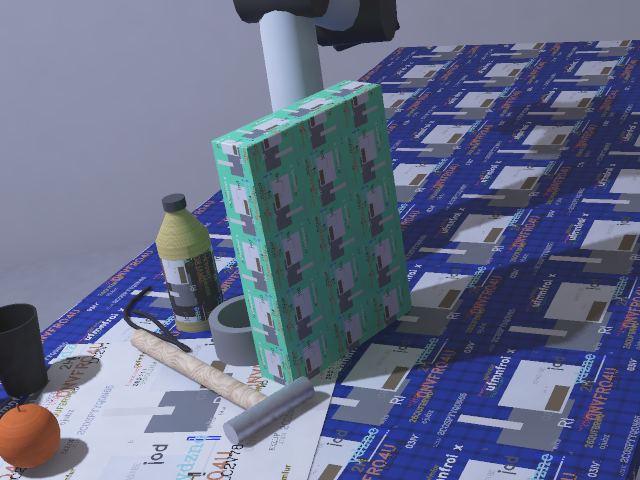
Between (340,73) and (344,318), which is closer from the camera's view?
(344,318)

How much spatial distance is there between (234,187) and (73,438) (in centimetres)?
34.6

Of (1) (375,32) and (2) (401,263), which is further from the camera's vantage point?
(1) (375,32)

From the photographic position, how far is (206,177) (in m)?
3.923

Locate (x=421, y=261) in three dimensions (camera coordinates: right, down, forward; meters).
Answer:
(0.141, 0.030, 1.458)

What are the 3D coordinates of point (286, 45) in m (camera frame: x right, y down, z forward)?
(-0.043, -0.250, 1.344)

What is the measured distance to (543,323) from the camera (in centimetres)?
125.9

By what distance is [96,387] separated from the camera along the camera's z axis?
128.6 cm

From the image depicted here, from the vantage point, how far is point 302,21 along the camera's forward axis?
4.396 ft

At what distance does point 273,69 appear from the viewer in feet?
4.475

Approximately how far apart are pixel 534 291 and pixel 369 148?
0.977 feet

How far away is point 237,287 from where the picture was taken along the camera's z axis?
147.6 cm

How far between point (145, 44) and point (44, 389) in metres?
2.567

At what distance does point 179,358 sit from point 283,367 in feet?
0.470

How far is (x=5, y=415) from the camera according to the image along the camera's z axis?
44.91 inches

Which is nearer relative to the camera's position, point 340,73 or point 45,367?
point 45,367

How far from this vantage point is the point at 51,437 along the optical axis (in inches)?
44.66

